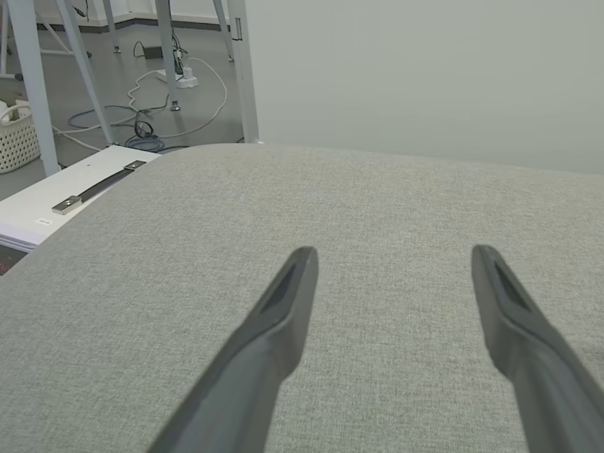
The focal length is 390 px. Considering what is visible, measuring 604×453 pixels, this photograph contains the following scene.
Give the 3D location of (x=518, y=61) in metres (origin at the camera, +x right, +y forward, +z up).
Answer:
(0.341, 0.568, 0.266)

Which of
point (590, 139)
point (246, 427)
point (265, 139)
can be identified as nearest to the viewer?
point (246, 427)

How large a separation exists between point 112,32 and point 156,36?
0.256 m

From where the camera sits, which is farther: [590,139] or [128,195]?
[590,139]

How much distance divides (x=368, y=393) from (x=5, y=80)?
2.362 m

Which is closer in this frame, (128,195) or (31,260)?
(31,260)

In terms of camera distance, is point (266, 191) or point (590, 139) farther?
point (590, 139)

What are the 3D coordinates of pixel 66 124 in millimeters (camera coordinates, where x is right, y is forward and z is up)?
(-840, 1570, 369)

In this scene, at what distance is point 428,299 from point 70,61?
2590mm

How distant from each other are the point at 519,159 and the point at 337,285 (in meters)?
0.547

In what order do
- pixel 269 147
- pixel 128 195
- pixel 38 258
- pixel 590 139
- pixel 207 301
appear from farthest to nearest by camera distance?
pixel 590 139 → pixel 269 147 → pixel 128 195 → pixel 38 258 → pixel 207 301

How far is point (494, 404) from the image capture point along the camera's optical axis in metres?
0.200

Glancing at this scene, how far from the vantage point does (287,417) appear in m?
0.210

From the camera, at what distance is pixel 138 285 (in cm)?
30.4

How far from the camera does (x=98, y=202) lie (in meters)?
0.436

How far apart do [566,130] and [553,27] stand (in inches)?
6.76

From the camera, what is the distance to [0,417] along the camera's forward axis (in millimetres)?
231

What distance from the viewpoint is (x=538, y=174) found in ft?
1.370

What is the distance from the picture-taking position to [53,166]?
3.719ft

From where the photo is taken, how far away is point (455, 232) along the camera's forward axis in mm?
318

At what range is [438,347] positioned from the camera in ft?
0.757

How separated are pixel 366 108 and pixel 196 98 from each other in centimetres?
126.3

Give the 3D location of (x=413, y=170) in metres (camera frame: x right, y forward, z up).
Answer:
(0.127, 0.429, 0.065)
